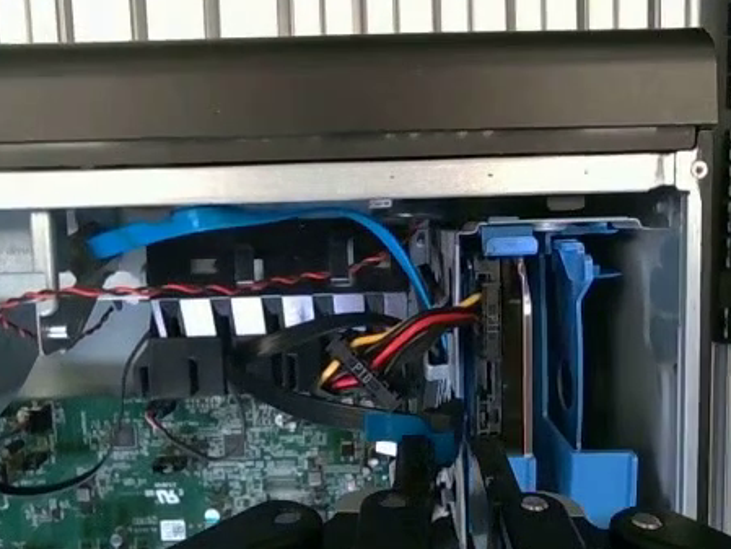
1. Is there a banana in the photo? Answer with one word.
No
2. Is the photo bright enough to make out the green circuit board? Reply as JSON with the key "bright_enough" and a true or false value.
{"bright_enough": true}
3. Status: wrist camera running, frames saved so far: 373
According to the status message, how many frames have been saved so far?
The status message says 373 frames have been saved so far.
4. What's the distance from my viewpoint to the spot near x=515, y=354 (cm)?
About 20.9 centimetres from the camera.
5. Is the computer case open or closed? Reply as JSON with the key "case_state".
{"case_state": "open"}
